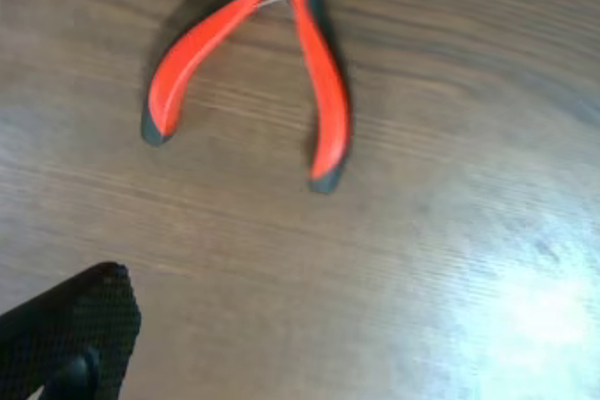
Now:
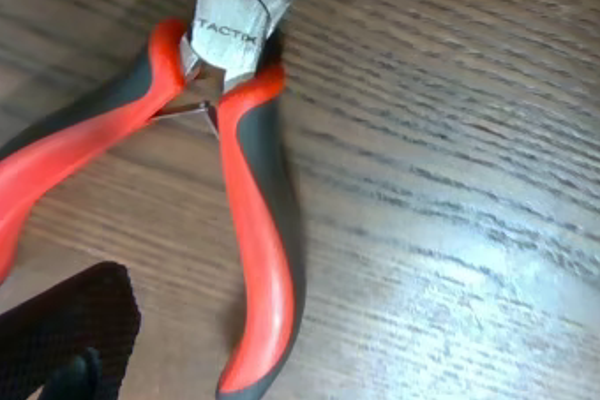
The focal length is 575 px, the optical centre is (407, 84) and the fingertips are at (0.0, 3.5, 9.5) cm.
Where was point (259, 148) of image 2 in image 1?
[315, 14]
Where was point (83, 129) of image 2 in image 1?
[215, 18]
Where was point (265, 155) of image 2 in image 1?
[319, 20]
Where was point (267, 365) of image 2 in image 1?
[336, 158]
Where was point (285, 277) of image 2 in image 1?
[341, 97]
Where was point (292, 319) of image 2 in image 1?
[347, 127]
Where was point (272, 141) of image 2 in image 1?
[322, 13]
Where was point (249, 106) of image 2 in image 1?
out of view
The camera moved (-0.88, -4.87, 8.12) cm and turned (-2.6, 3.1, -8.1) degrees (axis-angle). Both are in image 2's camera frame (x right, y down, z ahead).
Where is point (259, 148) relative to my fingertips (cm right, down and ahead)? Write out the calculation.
In image 1: (315, 14)
Lens distortion: small
Corrected for the turn = (315, 14) rotated by (2.6, -3.1, 8.1) degrees = (295, -28)
Disparity in y = -28 - 148 = -176 px
Pixels from centre = -28 - 84 = -112 px
Depth = (focal length * move down - pixels from centre * move ahead) / disparity = (575 * (-4.87) - (-112) * 8.12) / (-176) = (-2800.25 - (-909.44)) / (-176) = -1890.81 / (-176) = 10.7 cm
Right of the camera = (x - centre x) * depth / focal length = (259 - 407) * 10.7 / 575 = -2.8 cm
Down from the camera = (y - centre y) * depth / focal length = (148 - 84) * 10.7 / 575 = 1.2 cm
Offset = (right, down, depth) - fingertips = (-2.8, 1.2, 10.7) - (0.0, 3.5, 9.5) = (-2.8, -2.3, 1.2) cm
Between the fingers? no
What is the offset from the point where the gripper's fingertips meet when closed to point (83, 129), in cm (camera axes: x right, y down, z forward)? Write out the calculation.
In image 1: (215, 18)
Lens distortion: small
Corrected for the turn = (215, 18) rotated by (2.6, -3.1, 8.1) degrees = (192, -39)
Disparity in y = -39 - 129 = -168 px
Pixels from centre = -39 - 84 = -123 px
Depth = (focal length * move down - pixels from centre * move ahead) / disparity = (575 * (-4.87) - (-123) * 8.12) / (-168) = (-2800.25 - (-998.76)) / (-168) = -1801.49 / (-168) = 10.7 cm
Right of the camera = (x - centre x) * depth / focal length = (83 - 407) * 10.7 / 575 = -6.0 cm
Down from the camera = (y - centre y) * depth / focal length = (129 - 84) * 10.7 / 575 = 0.8 cm
Offset = (right, down, depth) - fingertips = (-6.0, 0.8, 10.7) - (0.0, 3.5, 9.5) = (-6.0, -2.7, 1.2) cm
Between the fingers? no
